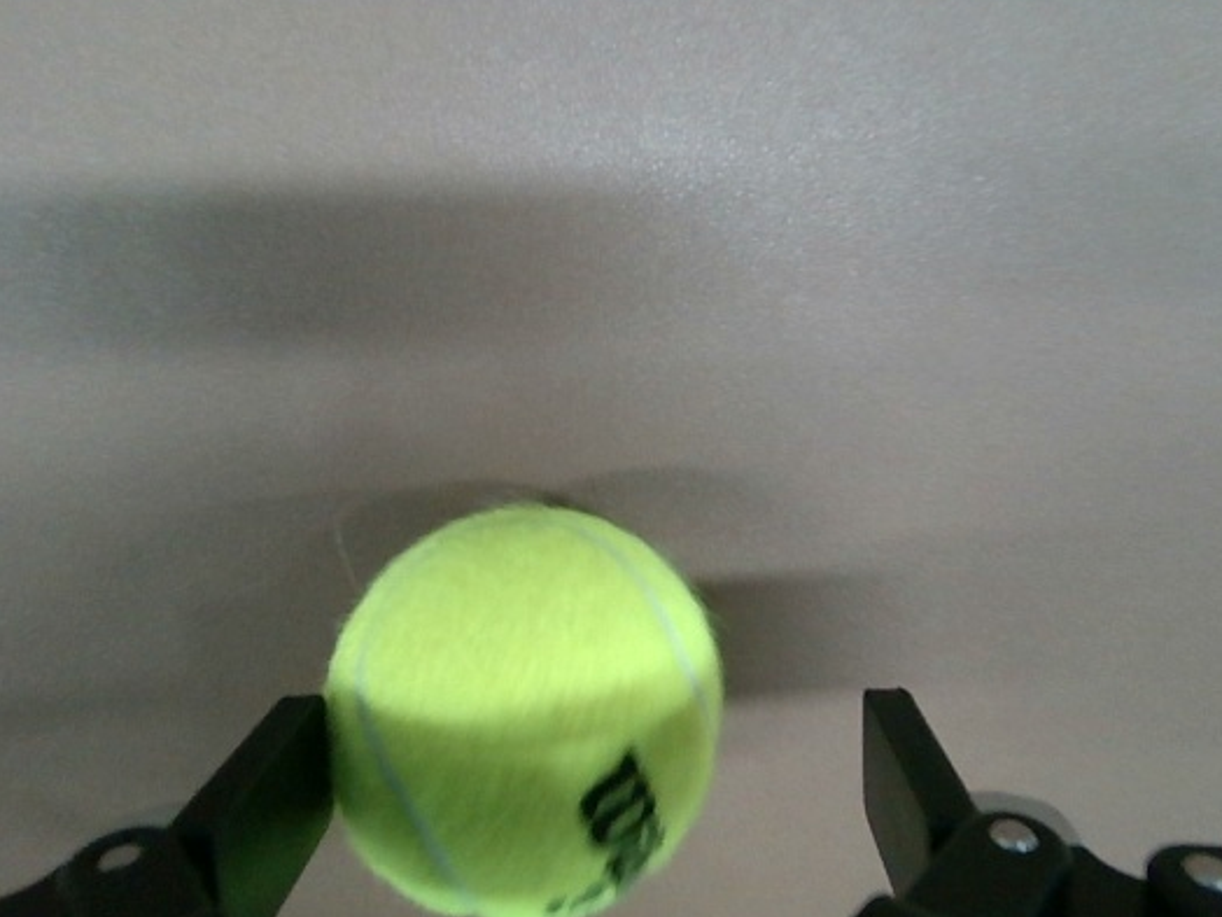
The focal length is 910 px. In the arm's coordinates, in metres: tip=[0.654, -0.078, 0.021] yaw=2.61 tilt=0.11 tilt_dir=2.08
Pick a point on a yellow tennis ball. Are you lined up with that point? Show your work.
Yellow tennis ball: pixel (525, 715)
Spot straight below the gripper: (599, 712)
Gap right in the picture ≈ -0.011 m
Gap up in the picture ≈ 0.017 m
Picture right, in the arm's axes = (cos(yaw), sin(yaw)) = (cos(2.61), sin(2.61)) = (-0.862, 0.507)
Picture up, in the arm's axes = (-sin(yaw), cos(yaw)) = (-0.507, -0.862)
Move = gap right × picture right + gap up × picture up = -0.011 × (-0.862, 0.507) + 0.017 × (-0.507, -0.862) = (0.001, -0.020) m
New position = tip + move = (0.654, -0.078) + (0.001, -0.020) = (0.655, -0.098) m
Length of the move = √(0.001² + (-0.020)²) = 0.02002 m
Lined up (within 0.02 m)? 0.02002 ≥ 0.02, so no
